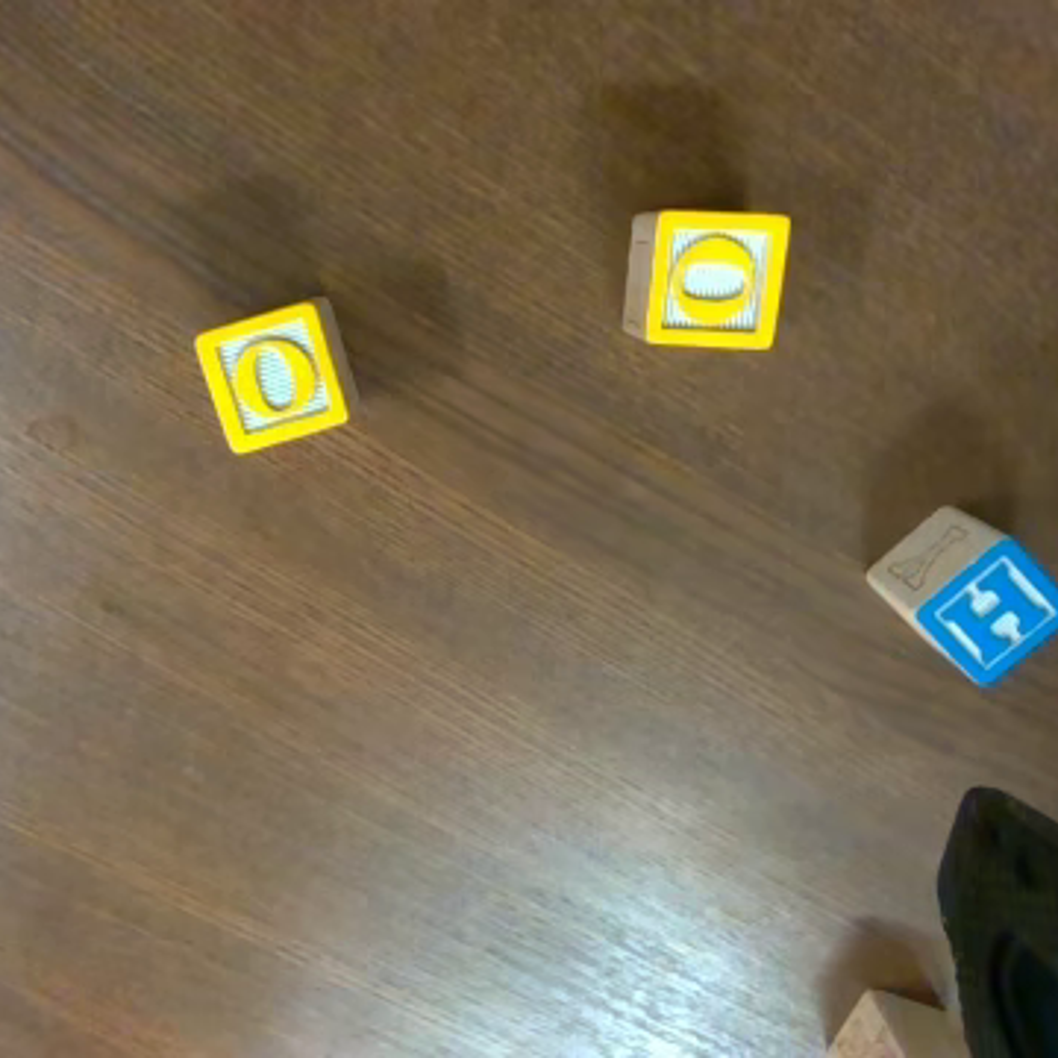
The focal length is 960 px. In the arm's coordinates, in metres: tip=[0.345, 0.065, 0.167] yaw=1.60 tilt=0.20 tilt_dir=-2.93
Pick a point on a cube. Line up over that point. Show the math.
Cube: pixel (959, 577)
Where the gripper would land: (435, 487)
Gap right in the image ≈ 0.133 m
Gap up in the image ≈ -0.014 m
Image right, in the arm's axes = (cos(yaw), sin(yaw)) = (cos(1.60), sin(1.60)) = (-0.029, 1.000)
Image up, in the arm's axes = (-sin(yaw), cos(yaw)) = (-1.000, -0.029)
Move = gap right · image right + gap up · image up = 0.133 · (-0.029, 1.000) + (-0.014) · (-1.000, -0.029) = (0.010, 0.133) m
New position = tip + move = (0.345, 0.065) + (0.010, 0.133) = (0.355, 0.198) m
Distance to move = √(0.010² + 0.133²) = 0.133 m
Lined up before the move (within 0.02 m)? 0.133 ≥ 0.02, so no
